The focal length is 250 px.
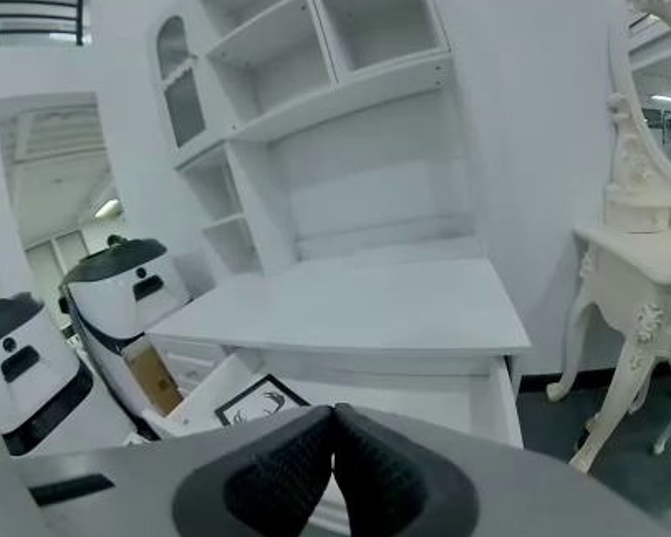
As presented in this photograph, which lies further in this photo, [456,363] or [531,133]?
[531,133]

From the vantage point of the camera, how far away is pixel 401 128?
797mm

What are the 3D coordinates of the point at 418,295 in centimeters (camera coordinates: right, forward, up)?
(18.1, 52.8, -5.9)

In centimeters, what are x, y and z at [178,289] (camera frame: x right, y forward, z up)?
(-88.0, 125.2, -10.9)

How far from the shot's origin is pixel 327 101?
0.67m

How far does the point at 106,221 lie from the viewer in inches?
151.44

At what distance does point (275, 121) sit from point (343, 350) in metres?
0.73

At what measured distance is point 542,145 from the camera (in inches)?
25.50

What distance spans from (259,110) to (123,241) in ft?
3.02

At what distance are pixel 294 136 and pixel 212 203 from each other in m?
0.46

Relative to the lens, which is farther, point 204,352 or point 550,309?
point 550,309

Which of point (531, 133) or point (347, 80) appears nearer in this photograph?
point (347, 80)

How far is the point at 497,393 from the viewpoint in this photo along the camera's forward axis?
12.17 inches

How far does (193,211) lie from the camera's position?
0.94 m

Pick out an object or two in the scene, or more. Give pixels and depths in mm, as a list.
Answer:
- drawer [502,400]: 278 mm

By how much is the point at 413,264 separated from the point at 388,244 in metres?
0.24

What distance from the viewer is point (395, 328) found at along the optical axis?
426mm

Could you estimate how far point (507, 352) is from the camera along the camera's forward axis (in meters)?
0.31
